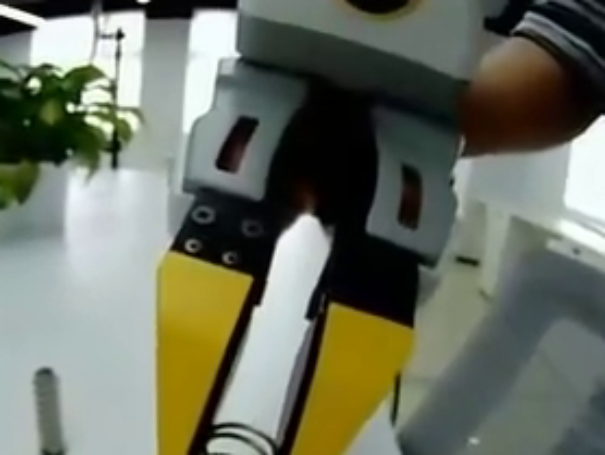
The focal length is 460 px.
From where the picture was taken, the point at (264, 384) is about 34.0 cm away.
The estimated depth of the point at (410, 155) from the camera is 14.0 cm.
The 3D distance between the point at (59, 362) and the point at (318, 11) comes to 32.2 cm.
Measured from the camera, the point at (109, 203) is 104.7 cm away.
